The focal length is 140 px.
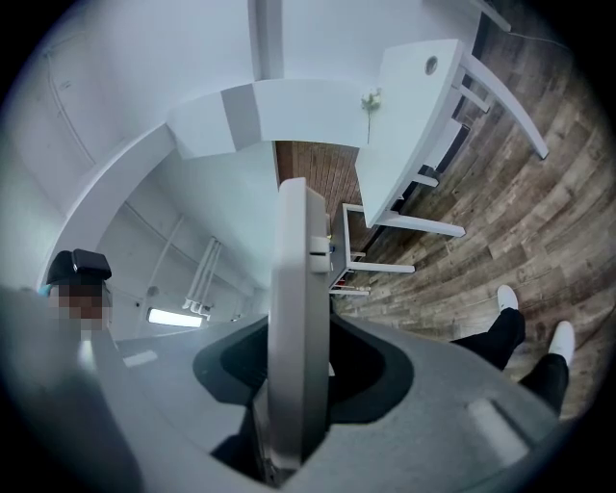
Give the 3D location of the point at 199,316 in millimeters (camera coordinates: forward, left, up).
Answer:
(1723, 1626, -1124)

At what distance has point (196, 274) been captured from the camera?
1.67 meters

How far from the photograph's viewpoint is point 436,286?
0.79 m

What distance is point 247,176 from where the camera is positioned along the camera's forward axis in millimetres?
1104

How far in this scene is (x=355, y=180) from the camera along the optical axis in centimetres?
118.5

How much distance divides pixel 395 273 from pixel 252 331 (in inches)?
62.49

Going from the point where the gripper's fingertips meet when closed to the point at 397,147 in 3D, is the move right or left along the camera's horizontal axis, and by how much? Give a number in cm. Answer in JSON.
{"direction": "right", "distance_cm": 34.7}

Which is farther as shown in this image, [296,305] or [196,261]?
[196,261]

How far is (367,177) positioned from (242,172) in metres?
0.96

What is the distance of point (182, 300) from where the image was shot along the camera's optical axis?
163.6 cm

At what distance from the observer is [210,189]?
1.22 metres

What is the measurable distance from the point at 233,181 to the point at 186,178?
0.55 meters

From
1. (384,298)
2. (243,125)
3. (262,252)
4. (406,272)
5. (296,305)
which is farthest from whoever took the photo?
(262,252)

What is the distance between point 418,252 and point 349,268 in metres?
0.61

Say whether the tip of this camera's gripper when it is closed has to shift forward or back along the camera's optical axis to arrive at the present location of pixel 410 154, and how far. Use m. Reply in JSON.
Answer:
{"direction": "forward", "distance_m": 0.275}

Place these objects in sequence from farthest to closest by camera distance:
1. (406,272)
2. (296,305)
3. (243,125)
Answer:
(406,272) → (243,125) → (296,305)

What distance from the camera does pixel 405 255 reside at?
120.3 cm

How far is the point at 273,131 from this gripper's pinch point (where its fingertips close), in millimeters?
924

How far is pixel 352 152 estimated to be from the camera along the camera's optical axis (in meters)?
0.97

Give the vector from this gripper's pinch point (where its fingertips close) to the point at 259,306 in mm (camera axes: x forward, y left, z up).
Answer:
(3686, 1394, -1808)

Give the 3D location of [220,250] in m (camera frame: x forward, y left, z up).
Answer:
(2.179, 1.448, -0.163)

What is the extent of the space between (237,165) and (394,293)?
1.83 metres

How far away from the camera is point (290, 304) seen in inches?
2.72

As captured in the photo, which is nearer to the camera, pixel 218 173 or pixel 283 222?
pixel 283 222

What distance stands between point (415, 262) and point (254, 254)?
2.11 m

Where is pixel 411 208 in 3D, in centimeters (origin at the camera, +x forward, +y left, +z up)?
(111.5, -90.4, 28.7)

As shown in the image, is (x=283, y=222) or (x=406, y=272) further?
(x=406, y=272)
